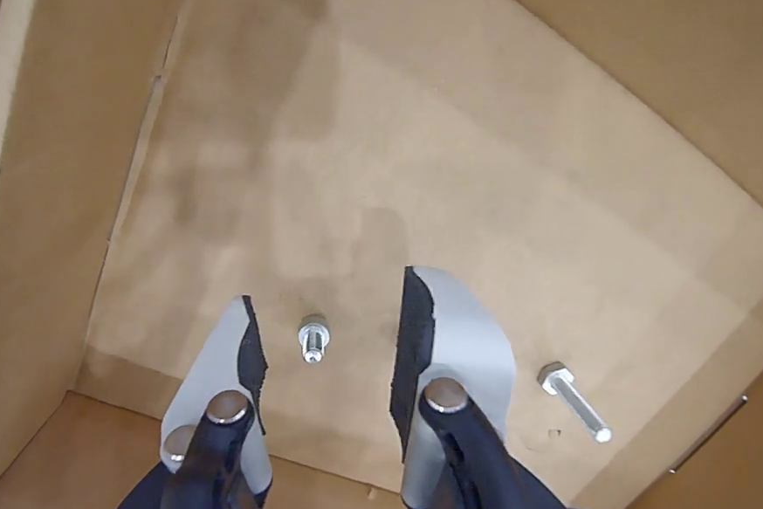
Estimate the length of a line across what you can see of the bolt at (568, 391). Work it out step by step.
Physical size ≈ 4.0 cm
Edges: (544, 367), (611, 434)
Size in pixels = √((611 − 544)² + (434 − 367)²) = 95 px
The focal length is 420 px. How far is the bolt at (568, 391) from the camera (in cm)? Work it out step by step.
Distance from the camera = focal length × physical size / size in pixels = 420 × 4.0 / 95 = 17.7 cm
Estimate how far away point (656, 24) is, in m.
0.104
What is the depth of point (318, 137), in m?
0.140
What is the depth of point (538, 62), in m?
0.136
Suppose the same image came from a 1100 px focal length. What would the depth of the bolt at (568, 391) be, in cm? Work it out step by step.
Distance from the camera = focal length × physical size / size in pixels = 1100 × 4.0 / 95 = 46.3 cm
